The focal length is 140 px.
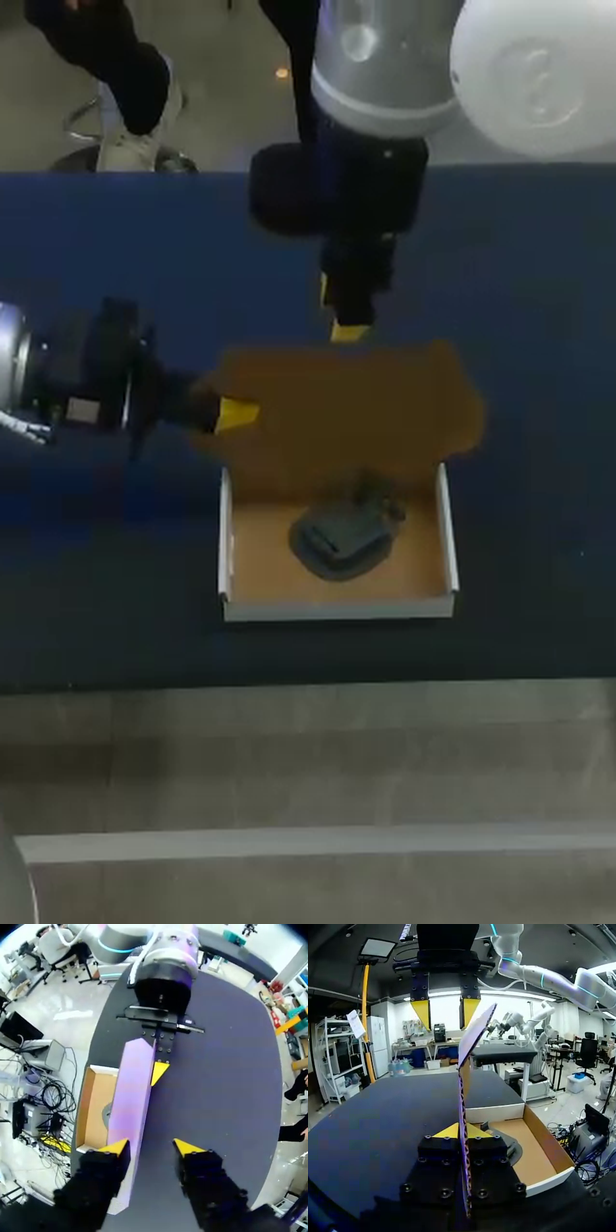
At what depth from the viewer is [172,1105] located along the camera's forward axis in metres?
0.311

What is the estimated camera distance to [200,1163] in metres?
0.075

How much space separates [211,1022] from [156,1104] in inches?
11.92

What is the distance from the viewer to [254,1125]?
314 mm

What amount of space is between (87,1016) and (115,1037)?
117.1 centimetres

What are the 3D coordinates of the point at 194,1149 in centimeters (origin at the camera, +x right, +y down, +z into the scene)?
(3.2, 5.5, 9.1)

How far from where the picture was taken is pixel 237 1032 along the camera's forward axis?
37.6 cm

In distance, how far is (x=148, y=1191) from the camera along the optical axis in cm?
25.8

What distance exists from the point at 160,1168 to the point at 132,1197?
0.124m

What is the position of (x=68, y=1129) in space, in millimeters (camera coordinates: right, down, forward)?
(-689, 404, 862)

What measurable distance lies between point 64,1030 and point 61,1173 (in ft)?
4.956

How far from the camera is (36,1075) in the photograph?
0.819 m

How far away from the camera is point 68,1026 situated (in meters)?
1.155

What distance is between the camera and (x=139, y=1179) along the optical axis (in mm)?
265

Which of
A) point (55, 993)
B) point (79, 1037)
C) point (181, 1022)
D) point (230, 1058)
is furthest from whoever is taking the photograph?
point (55, 993)

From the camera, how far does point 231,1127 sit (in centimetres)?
30.9

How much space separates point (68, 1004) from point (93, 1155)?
182.0 cm

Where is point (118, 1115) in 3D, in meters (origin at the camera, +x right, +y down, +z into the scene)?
(-0.035, 0.037, 0.126)

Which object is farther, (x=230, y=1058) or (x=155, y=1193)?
(x=230, y=1058)

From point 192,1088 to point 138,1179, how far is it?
269mm

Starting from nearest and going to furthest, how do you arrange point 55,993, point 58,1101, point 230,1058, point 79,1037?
point 230,1058 < point 58,1101 < point 79,1037 < point 55,993

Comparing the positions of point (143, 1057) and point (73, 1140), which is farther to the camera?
point (73, 1140)

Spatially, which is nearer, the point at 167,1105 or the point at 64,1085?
the point at 167,1105
